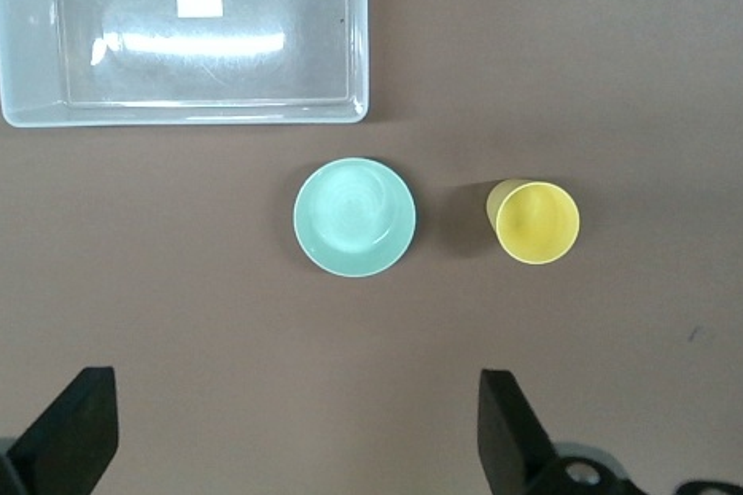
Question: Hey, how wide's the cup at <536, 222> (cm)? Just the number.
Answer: 8.3

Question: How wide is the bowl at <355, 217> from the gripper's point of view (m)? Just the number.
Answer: 0.127

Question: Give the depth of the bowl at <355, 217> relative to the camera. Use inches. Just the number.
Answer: 25.5

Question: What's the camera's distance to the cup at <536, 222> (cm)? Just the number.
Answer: 61.7

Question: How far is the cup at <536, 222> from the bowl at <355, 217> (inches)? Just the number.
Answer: 7.2

